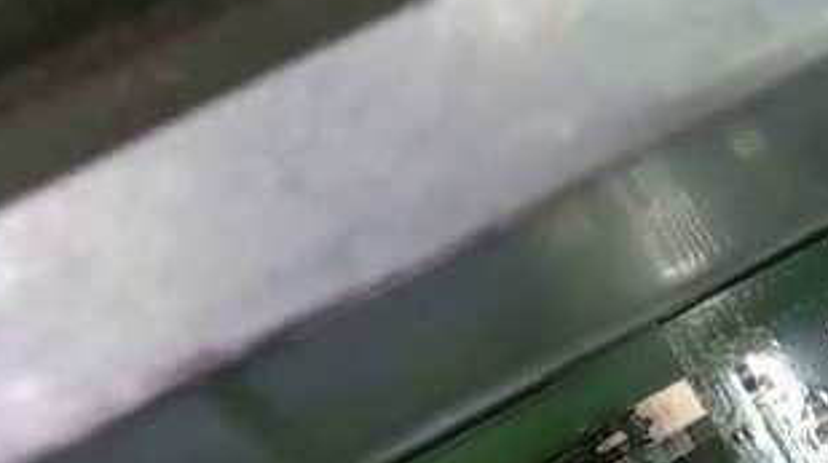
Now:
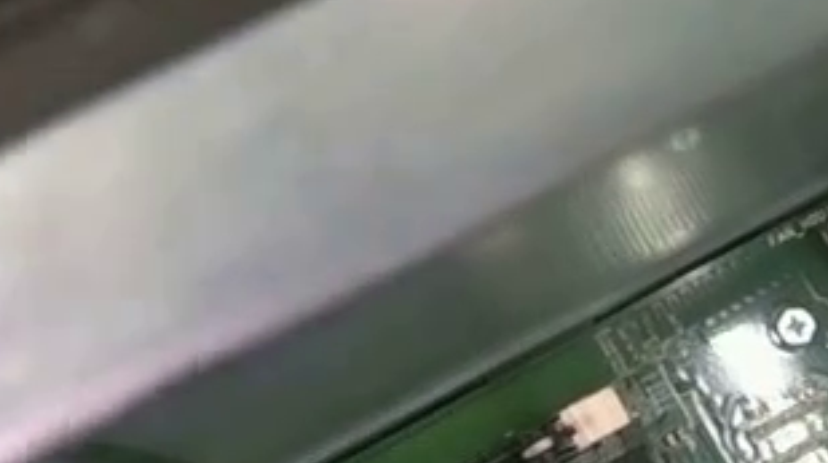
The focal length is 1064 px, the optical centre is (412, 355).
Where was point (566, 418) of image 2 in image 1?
[644, 410]
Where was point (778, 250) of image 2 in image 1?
out of view
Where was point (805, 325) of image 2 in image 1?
out of view
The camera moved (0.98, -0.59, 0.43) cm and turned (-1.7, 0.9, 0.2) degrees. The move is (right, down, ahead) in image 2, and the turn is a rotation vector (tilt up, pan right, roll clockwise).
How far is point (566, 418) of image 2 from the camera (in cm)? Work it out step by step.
Same point in image 1: (644, 410)
Lens distortion: small
Without the rotation = (644, 410) rotated by (1.7, -0.9, -0.2) degrees = (626, 377)
Parallax in x = 626 - 566 = 60 px
Pixels from centre = 626 - 412 = 214 px
Depth = (focal length * move right - pixels from centre * move ahead) / parallax = (1064 * 0.98 - 214 * 0.43) / 60 = (1042.72 - 92.02) / 60 = 950.7 / 60 = 15.8 cm
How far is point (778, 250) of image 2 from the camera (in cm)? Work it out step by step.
Same point in image 1: out of view, so can't triangulate
Depth: about 18.1 cm
